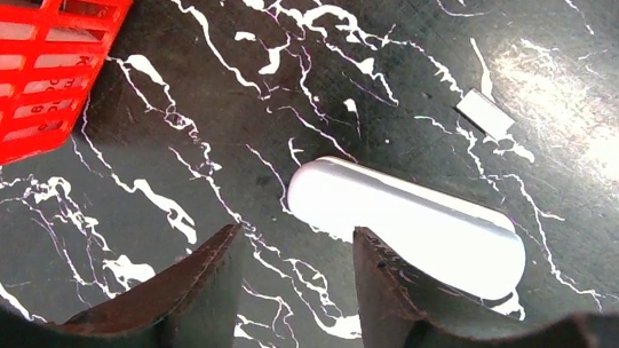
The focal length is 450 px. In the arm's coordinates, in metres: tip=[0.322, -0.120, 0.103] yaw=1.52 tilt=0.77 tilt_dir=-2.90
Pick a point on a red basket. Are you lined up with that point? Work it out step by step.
Red basket: pixel (24, 36)
Going straight down, the gripper lands at: (329, 205)
Offset right in the picture ≈ -0.128 m
Offset up in the picture ≈ 0.073 m
Picture right, in the arm's axes = (cos(yaw), sin(yaw)) = (cos(1.52), sin(1.52)) = (0.051, 0.999)
Picture up, in the arm's axes = (-sin(yaw), cos(yaw)) = (-0.999, 0.051)
Move = offset right * picture right + offset up * picture up = -0.128 * (0.051, 0.999) + 0.073 * (-0.999, 0.051) = (-0.079, -0.124) m
Goal = tip + move = (0.322, -0.120) + (-0.079, -0.124) = (0.243, -0.244) m
Length of the move = sqrt((-0.079)^2 + (-0.124)^2) = 0.147 m
Lined up (within 0.02 m)? 0.147 >= 0.02, so no
